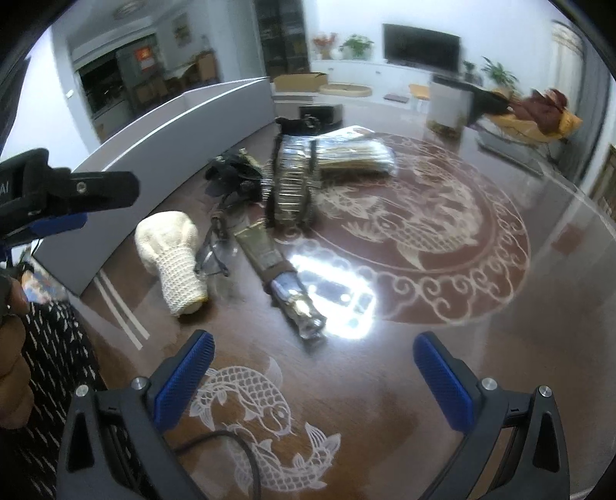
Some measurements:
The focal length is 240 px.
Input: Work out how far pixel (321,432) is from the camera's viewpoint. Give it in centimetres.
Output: 12.9 cm
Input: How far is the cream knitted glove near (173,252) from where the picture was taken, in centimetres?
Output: 18.3 cm
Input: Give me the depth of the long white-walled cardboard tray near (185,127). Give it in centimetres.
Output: 27.7 cm
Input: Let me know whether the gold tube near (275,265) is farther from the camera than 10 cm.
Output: yes
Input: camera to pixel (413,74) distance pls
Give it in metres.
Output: 1.884 m
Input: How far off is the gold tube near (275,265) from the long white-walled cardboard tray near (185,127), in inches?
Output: 10.9 in
